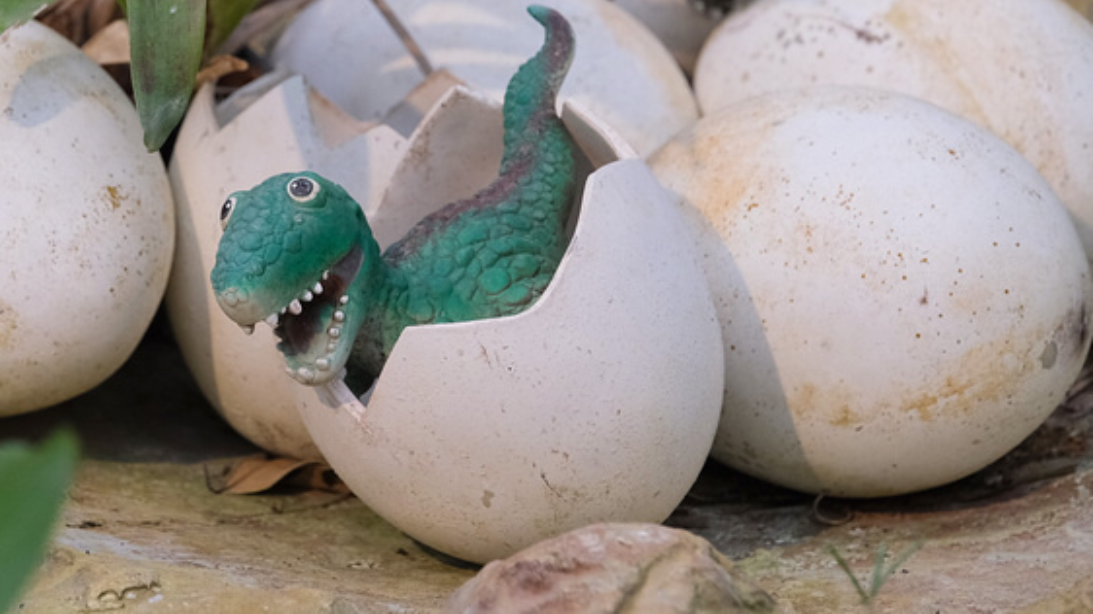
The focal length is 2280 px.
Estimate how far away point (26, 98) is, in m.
0.80
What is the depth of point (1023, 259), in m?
0.77
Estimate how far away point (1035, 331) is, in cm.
76.7
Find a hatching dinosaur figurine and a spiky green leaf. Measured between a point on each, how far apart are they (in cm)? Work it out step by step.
Hatching dinosaur figurine: pixel (423, 271), depth: about 75.0 cm
Spiky green leaf: pixel (164, 16), depth: about 76.8 cm
Offset in the image plane: about 12.1 cm
Depth offset = 76.8 - 75.0 = 1.8 cm
Total distance = sqrt(offset in the image plane^2 + depth offset^2) = sqrt(12.1^2 + 1.8^2) = 12.2 cm
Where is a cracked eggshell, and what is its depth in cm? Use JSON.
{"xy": [537, 368], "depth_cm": 70.1}
